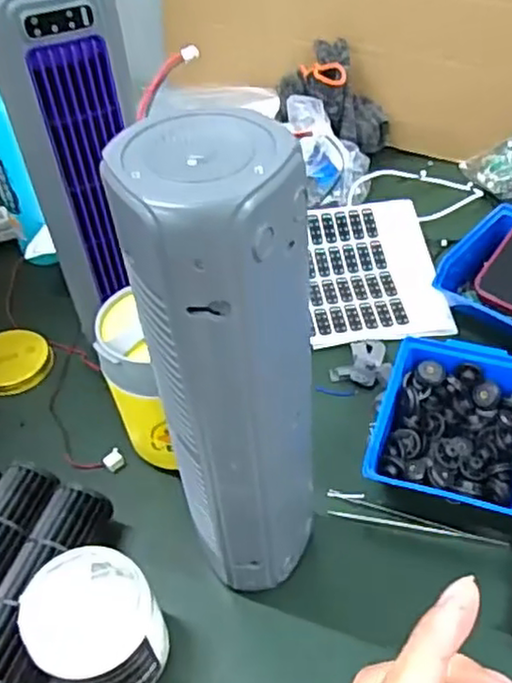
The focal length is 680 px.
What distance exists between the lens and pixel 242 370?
31.4 cm

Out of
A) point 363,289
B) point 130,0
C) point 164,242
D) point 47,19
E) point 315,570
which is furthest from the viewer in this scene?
point 130,0

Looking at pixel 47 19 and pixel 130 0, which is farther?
pixel 130 0

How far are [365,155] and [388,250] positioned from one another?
167 mm

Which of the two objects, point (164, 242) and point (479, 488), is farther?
point (479, 488)

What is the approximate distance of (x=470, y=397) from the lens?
1.742ft

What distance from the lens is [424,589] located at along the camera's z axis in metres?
0.460

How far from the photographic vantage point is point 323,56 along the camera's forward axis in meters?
0.807

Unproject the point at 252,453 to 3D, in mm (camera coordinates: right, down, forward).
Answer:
(-1, 60, 355)

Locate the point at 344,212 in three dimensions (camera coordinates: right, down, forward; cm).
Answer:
(9.9, -13.9, 74.8)

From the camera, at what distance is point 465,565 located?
458mm

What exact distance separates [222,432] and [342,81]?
0.567 meters

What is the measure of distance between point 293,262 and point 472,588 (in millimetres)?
156

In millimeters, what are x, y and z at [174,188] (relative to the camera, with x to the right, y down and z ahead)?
(-30, -57, 268)

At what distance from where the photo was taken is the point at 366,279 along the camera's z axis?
0.695m

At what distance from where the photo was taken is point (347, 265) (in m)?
0.711

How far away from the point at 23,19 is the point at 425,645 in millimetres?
409

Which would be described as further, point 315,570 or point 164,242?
point 315,570

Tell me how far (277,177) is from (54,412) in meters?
0.403

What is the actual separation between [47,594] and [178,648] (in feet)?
0.328

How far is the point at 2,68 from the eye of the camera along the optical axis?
459 mm

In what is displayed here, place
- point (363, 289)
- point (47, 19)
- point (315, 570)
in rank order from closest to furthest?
1. point (47, 19)
2. point (315, 570)
3. point (363, 289)

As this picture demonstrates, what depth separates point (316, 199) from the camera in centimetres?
75.6
